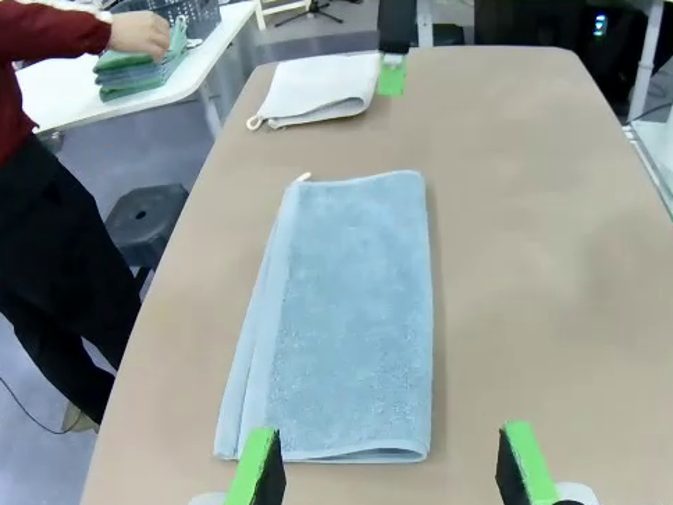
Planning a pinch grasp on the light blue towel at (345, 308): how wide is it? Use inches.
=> 7.2
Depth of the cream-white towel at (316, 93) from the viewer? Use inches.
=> 28.3
